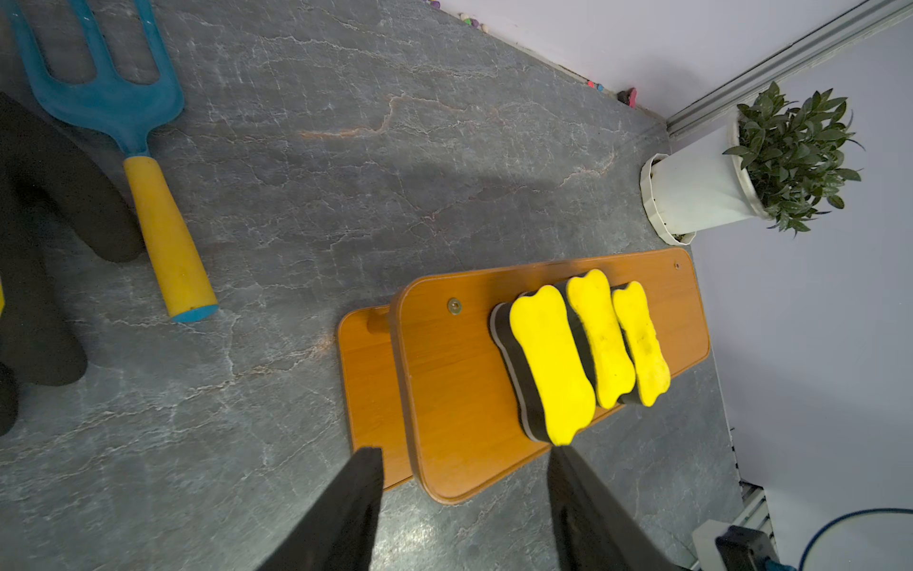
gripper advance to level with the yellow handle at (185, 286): 11.3 cm.
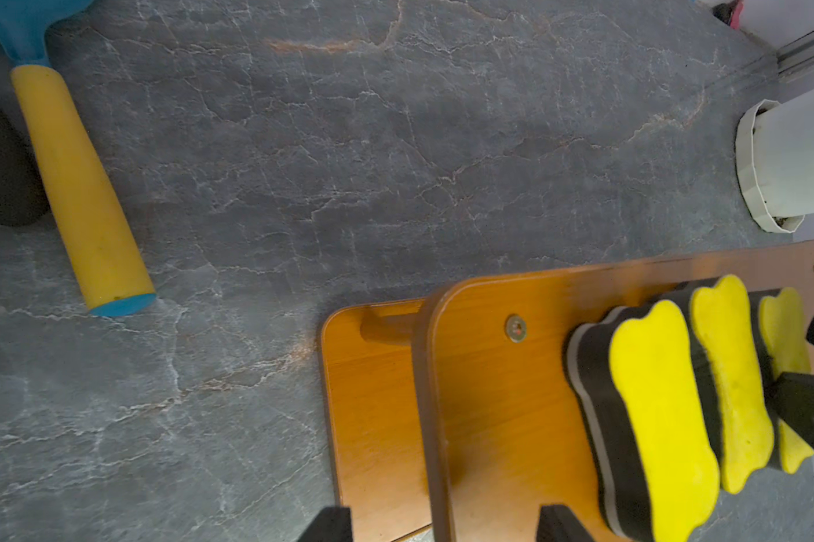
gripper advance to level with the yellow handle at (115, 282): 9.1 cm.
